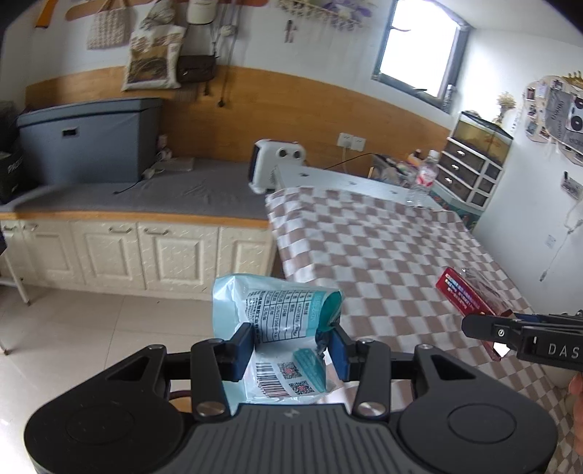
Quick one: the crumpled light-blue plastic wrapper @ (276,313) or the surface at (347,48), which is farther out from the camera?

surface at (347,48)

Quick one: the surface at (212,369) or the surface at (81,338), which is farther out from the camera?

surface at (81,338)

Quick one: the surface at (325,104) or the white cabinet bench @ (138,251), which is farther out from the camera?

surface at (325,104)

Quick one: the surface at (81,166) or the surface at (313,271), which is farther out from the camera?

surface at (81,166)

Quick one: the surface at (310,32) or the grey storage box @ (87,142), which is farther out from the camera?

surface at (310,32)

